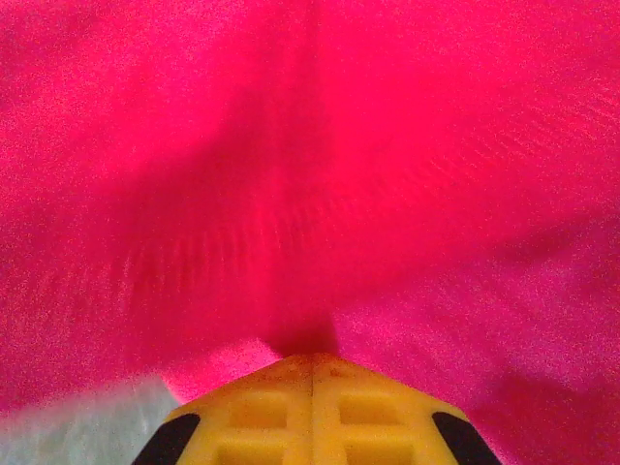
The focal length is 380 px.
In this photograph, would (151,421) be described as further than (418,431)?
Yes

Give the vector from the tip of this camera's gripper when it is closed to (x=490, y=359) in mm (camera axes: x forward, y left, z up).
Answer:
(16, -51, -3)

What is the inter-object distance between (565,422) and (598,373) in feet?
0.051

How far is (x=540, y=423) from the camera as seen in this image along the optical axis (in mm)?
100

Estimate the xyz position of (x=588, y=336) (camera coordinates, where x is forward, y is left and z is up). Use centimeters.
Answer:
(9.7, -7.1, -2.8)

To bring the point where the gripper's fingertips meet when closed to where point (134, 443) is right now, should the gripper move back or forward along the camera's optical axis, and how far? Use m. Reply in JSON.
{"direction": "forward", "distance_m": 0.116}

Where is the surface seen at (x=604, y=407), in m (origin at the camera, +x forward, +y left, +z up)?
(0.094, -0.072, -0.044)

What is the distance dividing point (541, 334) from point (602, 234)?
0.101ft

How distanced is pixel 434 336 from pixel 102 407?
0.709 ft

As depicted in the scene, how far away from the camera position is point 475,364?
0.112 meters

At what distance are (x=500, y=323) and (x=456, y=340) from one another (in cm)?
1.4

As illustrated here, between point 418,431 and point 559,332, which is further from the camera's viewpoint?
point 559,332

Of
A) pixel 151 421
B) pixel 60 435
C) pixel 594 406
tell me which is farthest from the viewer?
pixel 60 435

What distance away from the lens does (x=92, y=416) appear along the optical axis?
0.236 meters

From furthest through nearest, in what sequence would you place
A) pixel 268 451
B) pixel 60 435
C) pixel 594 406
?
1. pixel 60 435
2. pixel 594 406
3. pixel 268 451

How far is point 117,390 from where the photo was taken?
221 mm

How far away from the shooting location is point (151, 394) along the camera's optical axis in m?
0.202

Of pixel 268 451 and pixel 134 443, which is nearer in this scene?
pixel 268 451

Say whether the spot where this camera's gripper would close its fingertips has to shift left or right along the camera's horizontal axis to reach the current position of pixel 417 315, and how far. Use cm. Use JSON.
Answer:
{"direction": "right", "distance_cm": 3.2}

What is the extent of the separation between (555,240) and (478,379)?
0.149ft

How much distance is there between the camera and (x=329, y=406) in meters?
0.066

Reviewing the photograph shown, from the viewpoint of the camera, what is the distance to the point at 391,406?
70mm

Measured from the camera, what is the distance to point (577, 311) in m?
0.099

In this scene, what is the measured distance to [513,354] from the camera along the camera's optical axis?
0.107m

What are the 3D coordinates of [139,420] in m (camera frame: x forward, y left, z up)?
(0.208, 0.097, -0.106)

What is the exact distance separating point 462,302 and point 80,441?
0.263m

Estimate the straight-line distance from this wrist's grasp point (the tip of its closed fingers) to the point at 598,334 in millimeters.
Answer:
73
